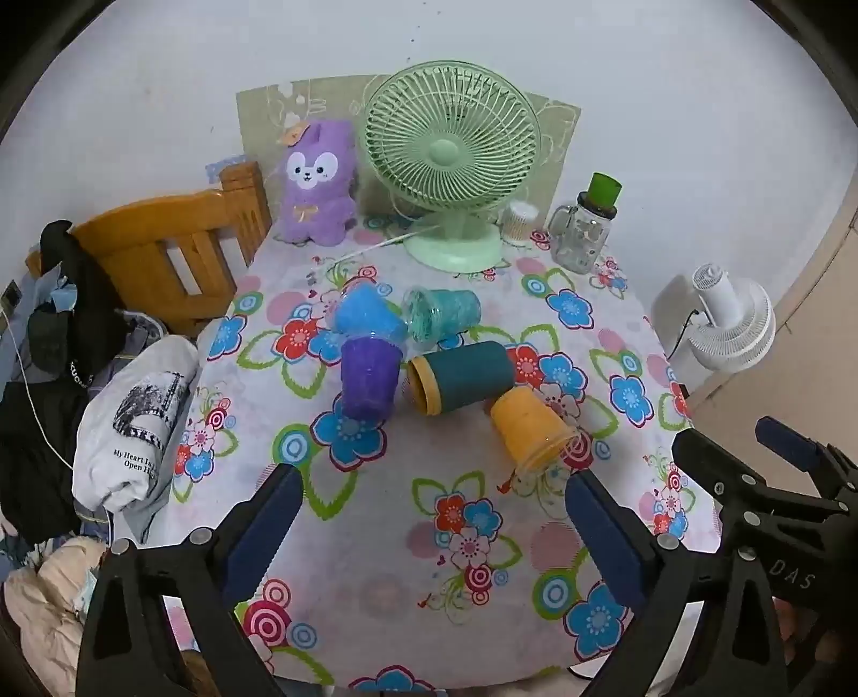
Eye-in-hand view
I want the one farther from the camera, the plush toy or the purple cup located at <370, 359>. The plush toy.
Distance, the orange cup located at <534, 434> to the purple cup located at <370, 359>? 17.5 cm.
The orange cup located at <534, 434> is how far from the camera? 29.7 cm.
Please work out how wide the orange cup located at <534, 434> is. 5.9 cm.
